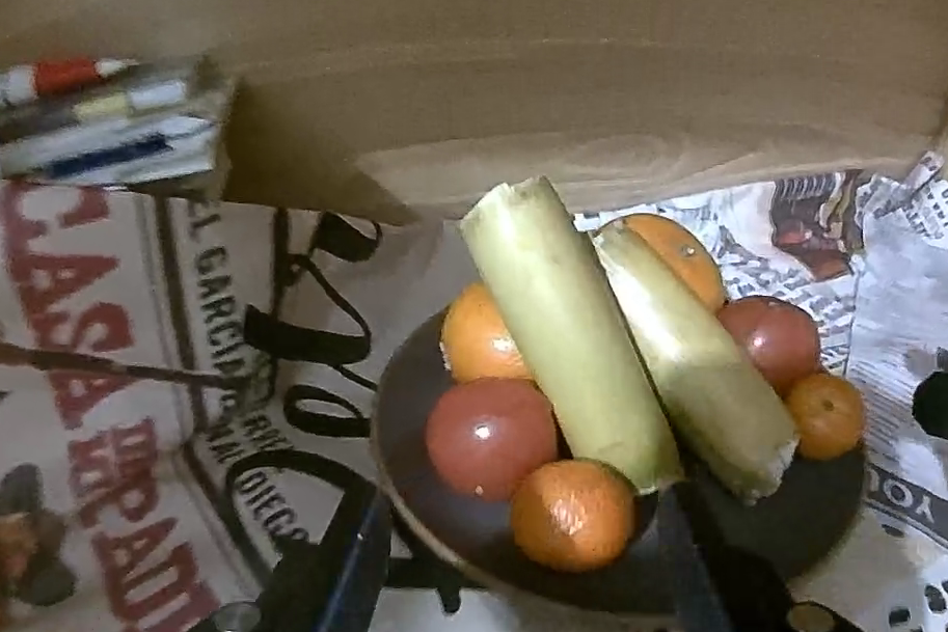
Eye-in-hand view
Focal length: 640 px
Operator: With sorted(objs, key=lambda o: -o.x), would the dark plate near x=793, y=528 appear before or after a detection at the image's centre column?
Robot: Before.
Operator: Looking at this photo's reflection in a mirror, which side of the picture is the dark plate near x=793, y=528 on, left or right?
Robot: Left.
